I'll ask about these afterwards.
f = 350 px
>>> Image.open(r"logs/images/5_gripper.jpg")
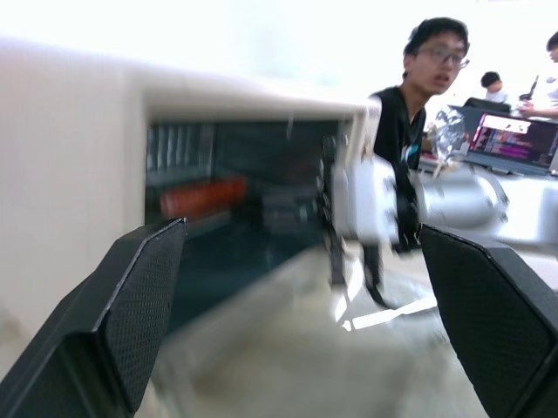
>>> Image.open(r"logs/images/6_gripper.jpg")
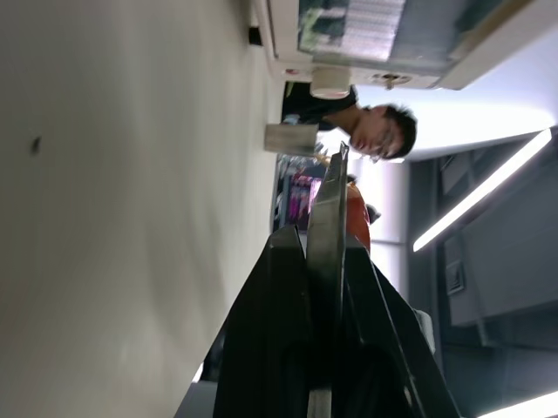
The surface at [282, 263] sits 3 in from the camera.
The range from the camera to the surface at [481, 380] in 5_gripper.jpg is 3 in.
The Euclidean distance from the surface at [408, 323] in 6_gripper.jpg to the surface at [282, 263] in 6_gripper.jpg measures 1 in.
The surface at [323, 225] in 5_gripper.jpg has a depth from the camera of 11 in.
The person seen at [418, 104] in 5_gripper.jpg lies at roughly 40 in from the camera.
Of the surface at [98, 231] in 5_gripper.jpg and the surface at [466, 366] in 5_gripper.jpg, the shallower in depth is the surface at [466, 366] in 5_gripper.jpg.
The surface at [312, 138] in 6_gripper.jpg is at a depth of 17 in.
